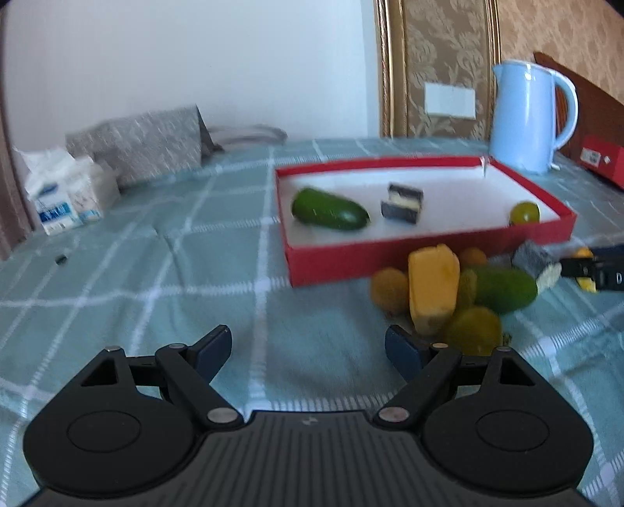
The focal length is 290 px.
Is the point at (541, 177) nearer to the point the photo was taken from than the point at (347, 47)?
Yes.
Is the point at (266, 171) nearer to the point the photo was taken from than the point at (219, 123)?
Yes.
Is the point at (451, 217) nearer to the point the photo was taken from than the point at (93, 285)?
No.
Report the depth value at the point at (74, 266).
Looks like 0.255 m.
